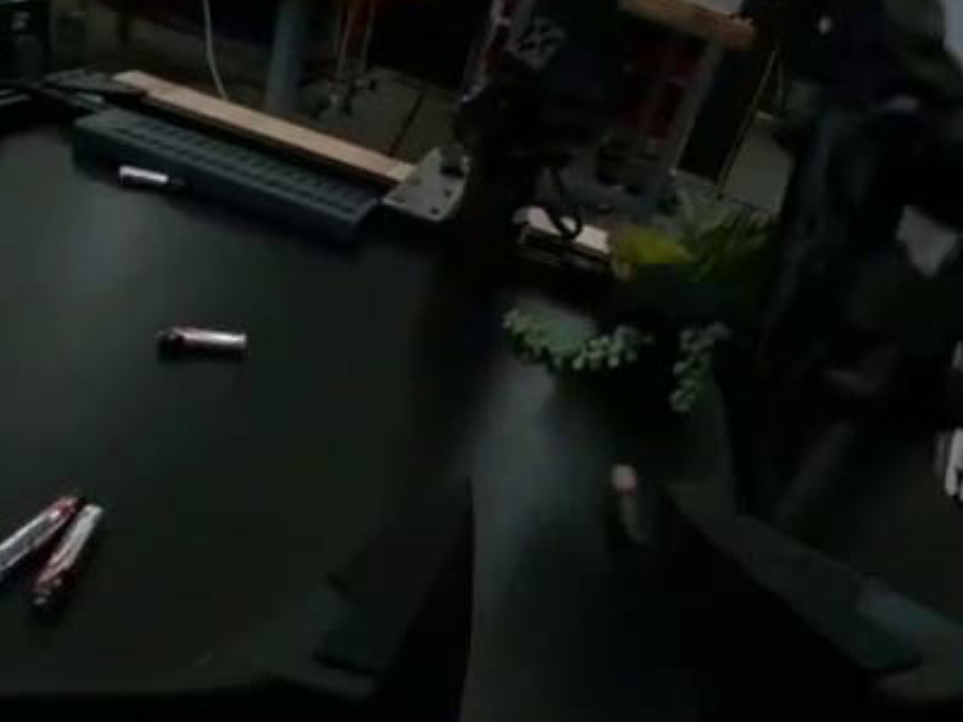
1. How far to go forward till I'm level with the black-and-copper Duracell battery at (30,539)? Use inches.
5.5
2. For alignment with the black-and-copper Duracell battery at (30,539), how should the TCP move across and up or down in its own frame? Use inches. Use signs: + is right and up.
-6.8, -3.6
